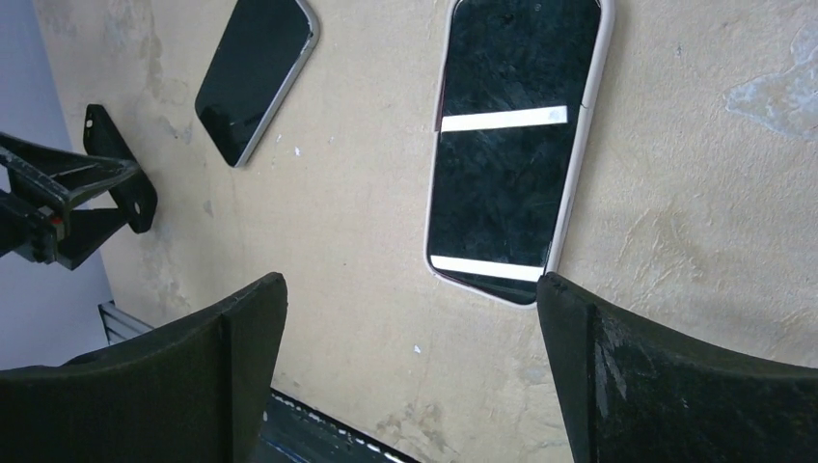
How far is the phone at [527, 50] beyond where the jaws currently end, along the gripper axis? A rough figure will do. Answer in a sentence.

The axial distance from the jaws to the phone at [527, 50] is 10 cm.

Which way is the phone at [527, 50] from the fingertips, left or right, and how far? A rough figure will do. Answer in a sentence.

Measured sideways from the fingers, the position of the phone at [527, 50] is 5 cm right.

